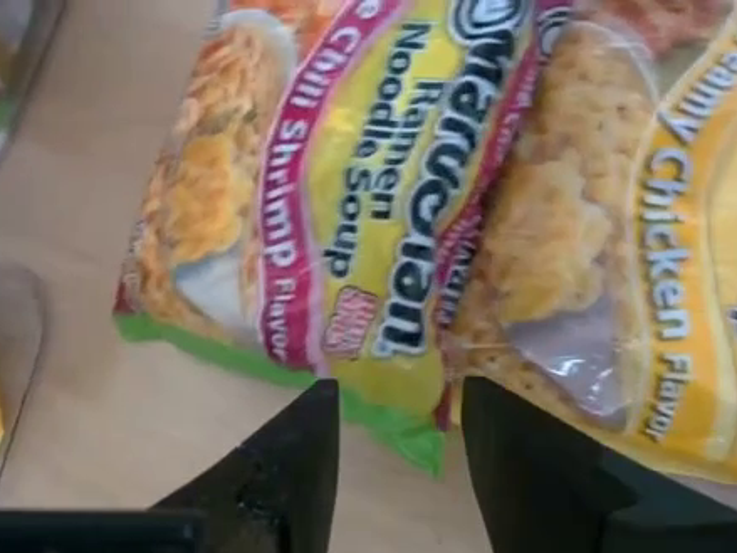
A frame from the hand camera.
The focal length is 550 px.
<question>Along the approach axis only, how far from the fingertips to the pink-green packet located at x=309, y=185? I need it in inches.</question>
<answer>1.7 inches</answer>
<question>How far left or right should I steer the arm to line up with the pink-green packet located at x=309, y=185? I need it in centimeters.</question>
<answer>2.0 centimeters to the left</answer>
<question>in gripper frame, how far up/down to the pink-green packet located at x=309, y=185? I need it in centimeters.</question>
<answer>3.6 centimeters up</answer>
